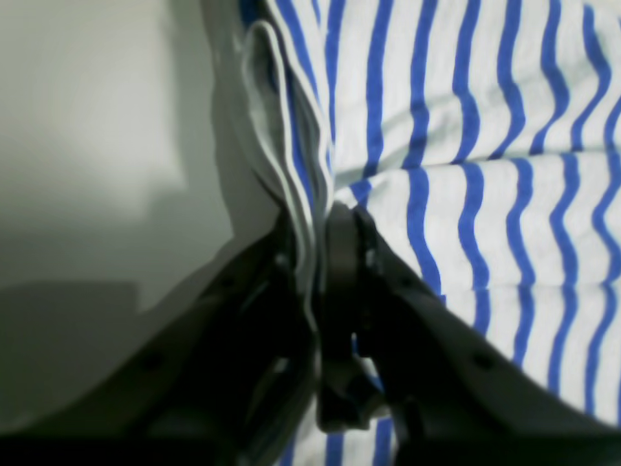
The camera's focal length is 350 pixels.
Q: At what distance from the camera does the spot at pixel x=483, y=117 appear?
A: 13.9 centimeters
Q: At what distance from the camera does the spot at pixel x=165, y=142 appear?
A: 12.3 centimeters
Q: At what distance from the camera does the spot at pixel x=149, y=131 appear?
A: 12.1 centimeters
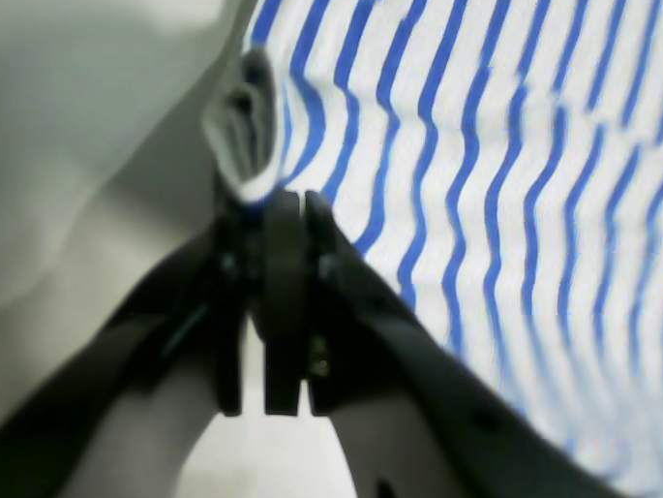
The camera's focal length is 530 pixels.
Q: At what distance from the camera does the spot at pixel x=563, y=327 appear?
A: 25.0 centimeters
Q: At what distance from the camera does the spot at pixel x=70, y=81 appear?
A: 17.5 centimeters
Q: At what distance from the camera does the spot at pixel x=493, y=184 appear?
A: 23.1 centimeters
